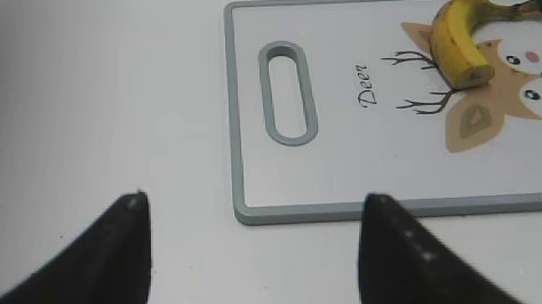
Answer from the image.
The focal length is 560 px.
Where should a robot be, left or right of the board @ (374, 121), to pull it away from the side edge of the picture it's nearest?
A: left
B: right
A
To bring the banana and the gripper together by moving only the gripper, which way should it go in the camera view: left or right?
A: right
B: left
A
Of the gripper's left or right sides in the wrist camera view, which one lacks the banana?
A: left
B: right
A
